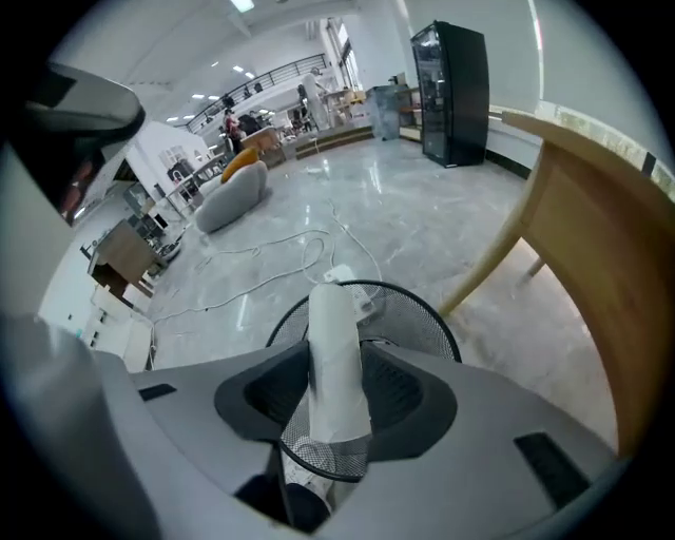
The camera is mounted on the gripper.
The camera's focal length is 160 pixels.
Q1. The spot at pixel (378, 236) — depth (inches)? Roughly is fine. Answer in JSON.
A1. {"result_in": 25}

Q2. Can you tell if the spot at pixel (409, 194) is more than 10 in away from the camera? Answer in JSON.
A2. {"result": true}

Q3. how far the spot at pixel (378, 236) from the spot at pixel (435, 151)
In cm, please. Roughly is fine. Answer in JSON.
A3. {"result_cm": 105}

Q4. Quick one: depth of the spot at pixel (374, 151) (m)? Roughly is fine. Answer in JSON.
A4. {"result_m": 1.59}

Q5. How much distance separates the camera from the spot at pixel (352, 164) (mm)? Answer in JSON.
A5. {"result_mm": 1419}

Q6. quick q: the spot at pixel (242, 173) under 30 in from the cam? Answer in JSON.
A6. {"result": false}

